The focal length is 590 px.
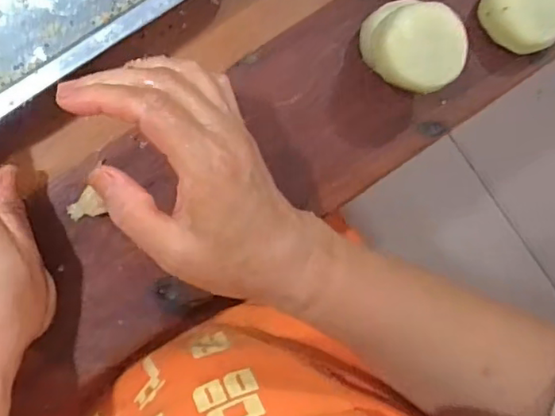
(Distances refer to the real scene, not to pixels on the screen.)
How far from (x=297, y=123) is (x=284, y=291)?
131 mm

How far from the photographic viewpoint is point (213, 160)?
10.51 inches

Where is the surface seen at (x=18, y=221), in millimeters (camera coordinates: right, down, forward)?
(-154, 8, 337)

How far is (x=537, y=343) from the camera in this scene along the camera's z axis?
36.1 cm

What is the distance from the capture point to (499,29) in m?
0.409

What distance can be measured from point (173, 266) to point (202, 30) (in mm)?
185

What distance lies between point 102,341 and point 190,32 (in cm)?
21.3

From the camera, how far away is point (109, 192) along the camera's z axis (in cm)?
27.8

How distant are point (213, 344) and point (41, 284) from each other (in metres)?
0.132

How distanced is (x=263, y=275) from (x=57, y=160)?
0.563ft

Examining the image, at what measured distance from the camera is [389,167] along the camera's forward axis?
405 millimetres

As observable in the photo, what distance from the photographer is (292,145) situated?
39.6 centimetres

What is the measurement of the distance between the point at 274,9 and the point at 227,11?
32mm

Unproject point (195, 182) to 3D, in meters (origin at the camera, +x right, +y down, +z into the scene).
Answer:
(-0.039, -0.013, 0.269)

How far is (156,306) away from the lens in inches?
15.31

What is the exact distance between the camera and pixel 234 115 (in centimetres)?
30.1

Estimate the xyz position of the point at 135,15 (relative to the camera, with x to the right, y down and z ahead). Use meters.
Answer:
(-0.086, -0.116, 0.335)

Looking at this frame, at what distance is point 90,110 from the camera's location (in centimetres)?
26.8
